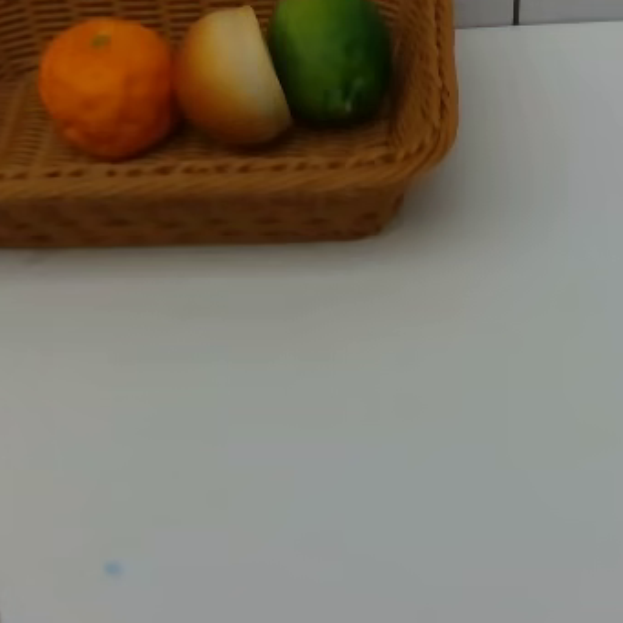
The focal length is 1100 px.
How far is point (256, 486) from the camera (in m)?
0.422
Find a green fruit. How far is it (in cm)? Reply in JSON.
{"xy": [331, 50], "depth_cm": 52.2}
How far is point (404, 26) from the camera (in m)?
0.578
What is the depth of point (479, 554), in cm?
39.4
